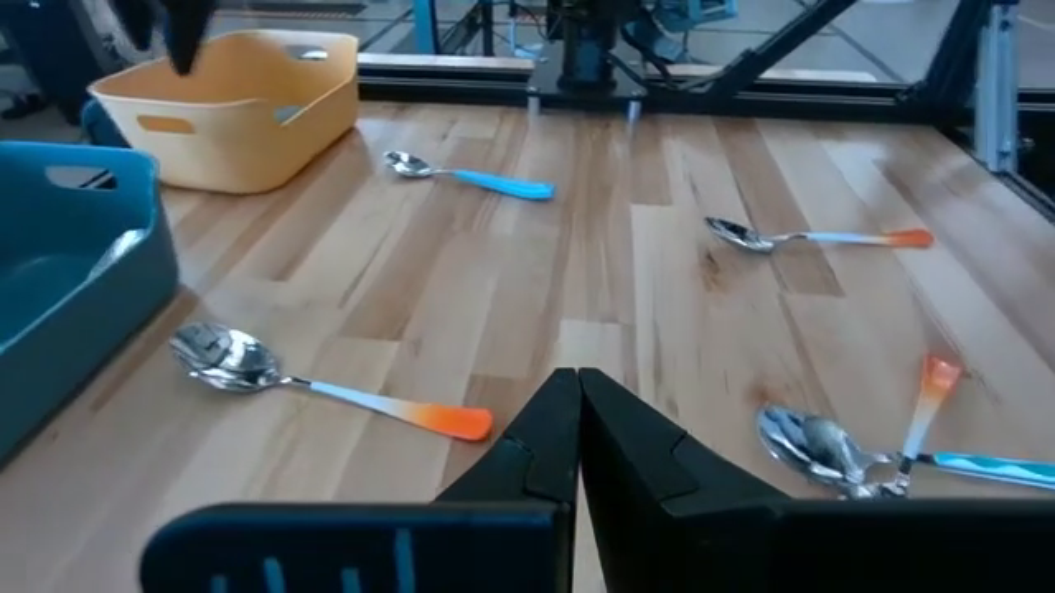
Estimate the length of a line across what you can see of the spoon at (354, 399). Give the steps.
True size ≈ 16.4 cm
Endpoints: (170, 341), (478, 439)
Apparent size = √((478 - 170)² + (439 - 341)²) = 323 px
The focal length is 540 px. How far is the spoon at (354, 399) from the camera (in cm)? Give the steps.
Distance = focal length × true size / apparent size = 540 × 16.4 / 323 = 27.4 cm
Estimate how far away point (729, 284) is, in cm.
34.3
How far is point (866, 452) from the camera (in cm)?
24.4
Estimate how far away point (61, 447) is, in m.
0.24
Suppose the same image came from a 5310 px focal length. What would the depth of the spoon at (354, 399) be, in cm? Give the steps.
Distance = focal length × true size / apparent size = 5310 × 16.4 / 323 = 269.6 cm
